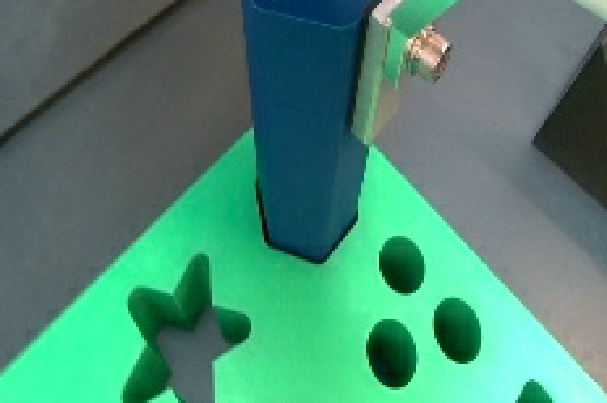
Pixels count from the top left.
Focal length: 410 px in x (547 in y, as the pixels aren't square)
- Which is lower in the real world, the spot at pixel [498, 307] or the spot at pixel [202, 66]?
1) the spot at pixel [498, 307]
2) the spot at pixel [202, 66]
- 2
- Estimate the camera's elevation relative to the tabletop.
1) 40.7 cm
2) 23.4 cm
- 2
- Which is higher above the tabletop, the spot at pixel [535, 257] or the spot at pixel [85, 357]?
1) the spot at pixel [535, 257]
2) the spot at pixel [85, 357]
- 2
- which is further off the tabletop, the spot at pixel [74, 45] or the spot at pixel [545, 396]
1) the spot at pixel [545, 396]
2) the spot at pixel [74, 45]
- 1
